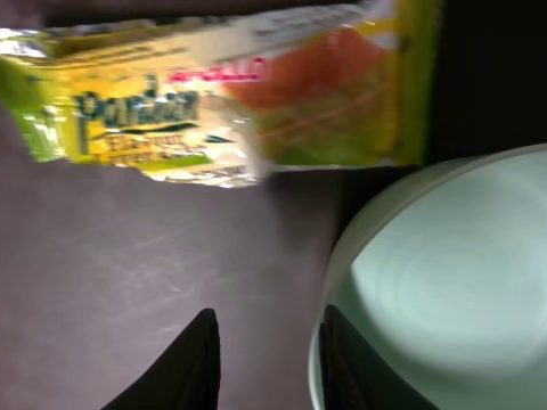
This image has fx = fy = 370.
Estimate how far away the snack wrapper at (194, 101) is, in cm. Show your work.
Physical size ≈ 13.2 cm
Endpoints: (12, 115), (428, 84)
Size in pixels = sqrt((428 - 12)^2 + (115 - 84)^2) = 417 px
Depth = focal length * physical size / size in pixels = 370 * 13.2 / 417 = 11.7 cm
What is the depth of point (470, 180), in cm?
12.8
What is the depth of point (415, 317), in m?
0.142
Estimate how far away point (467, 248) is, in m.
0.135
